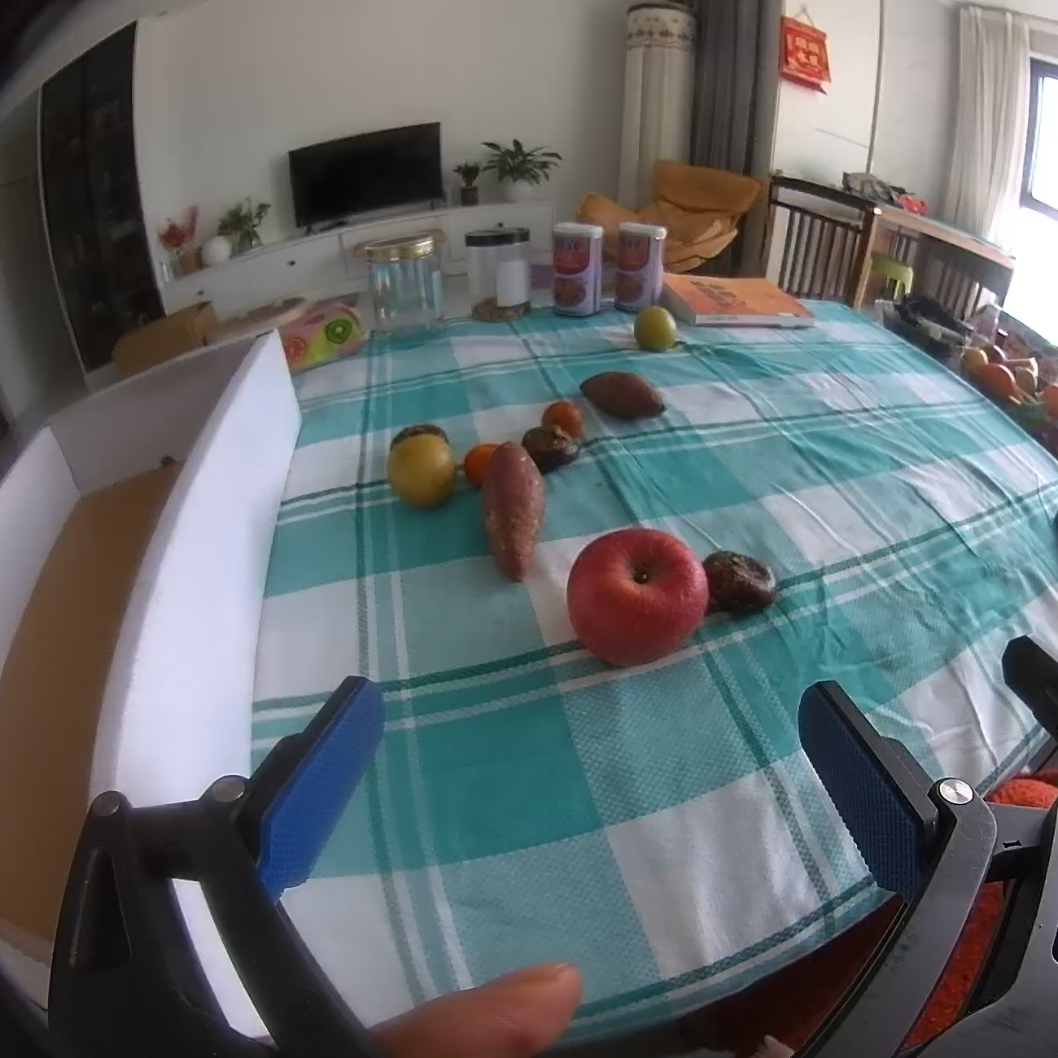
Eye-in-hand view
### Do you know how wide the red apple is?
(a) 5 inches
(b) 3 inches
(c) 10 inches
(b) 3 inches

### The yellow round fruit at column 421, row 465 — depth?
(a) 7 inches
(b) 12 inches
(b) 12 inches

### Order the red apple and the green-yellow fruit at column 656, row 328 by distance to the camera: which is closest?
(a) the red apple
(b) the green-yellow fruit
(a) the red apple

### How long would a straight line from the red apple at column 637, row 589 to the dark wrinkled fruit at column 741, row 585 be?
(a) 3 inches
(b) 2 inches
(a) 3 inches

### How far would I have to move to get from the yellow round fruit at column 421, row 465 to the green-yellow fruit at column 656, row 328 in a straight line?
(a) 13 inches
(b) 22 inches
(a) 13 inches

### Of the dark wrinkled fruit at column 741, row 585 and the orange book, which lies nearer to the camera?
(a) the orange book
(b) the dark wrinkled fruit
(b) the dark wrinkled fruit

